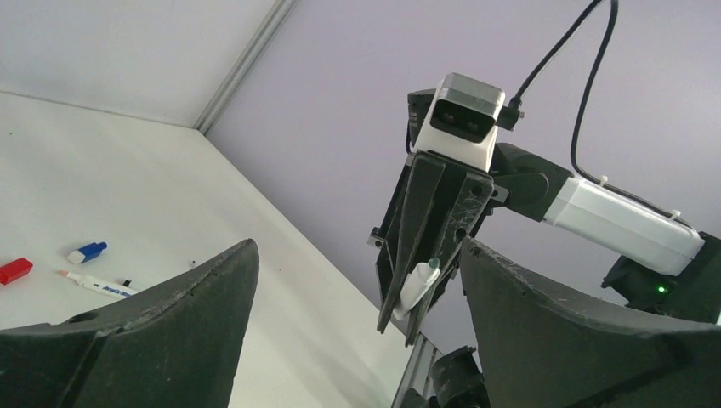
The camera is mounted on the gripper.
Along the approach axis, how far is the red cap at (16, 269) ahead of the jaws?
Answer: 8 centimetres
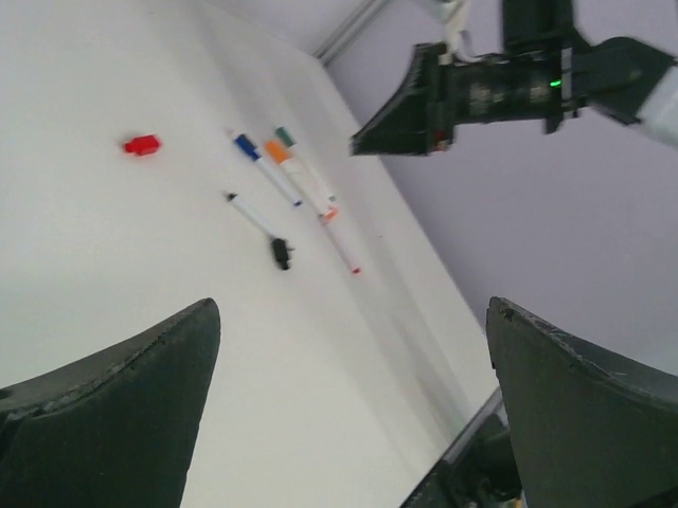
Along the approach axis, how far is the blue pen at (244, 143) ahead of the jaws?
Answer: 35 centimetres
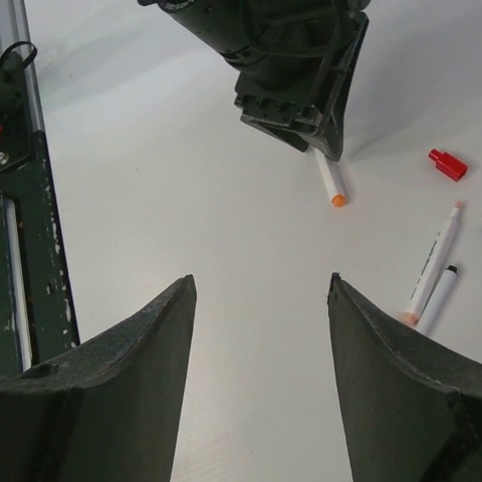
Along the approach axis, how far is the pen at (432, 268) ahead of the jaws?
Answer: 12 centimetres
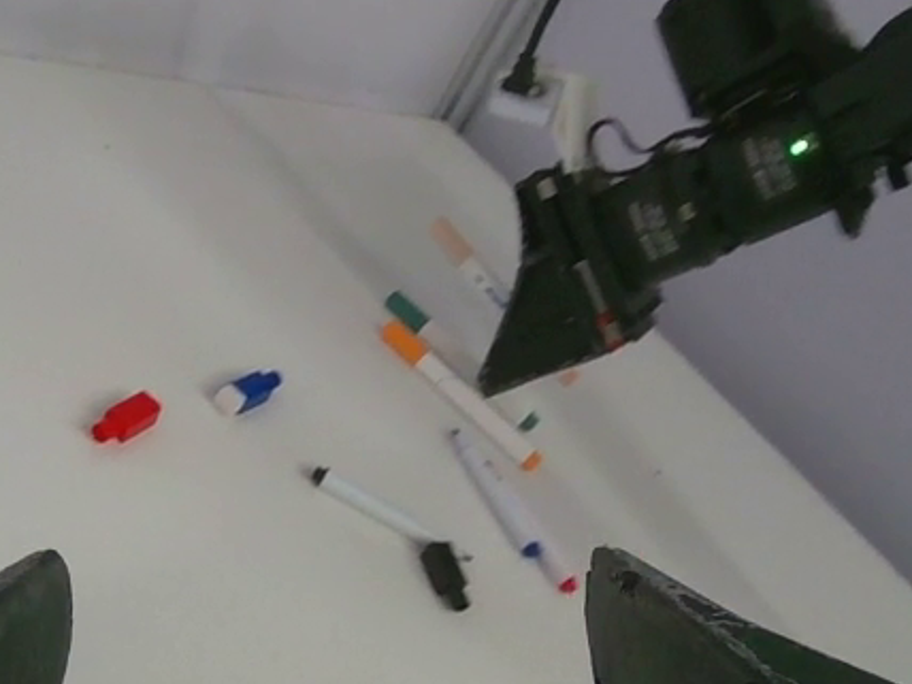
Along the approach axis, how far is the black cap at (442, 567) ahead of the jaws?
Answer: 15 centimetres
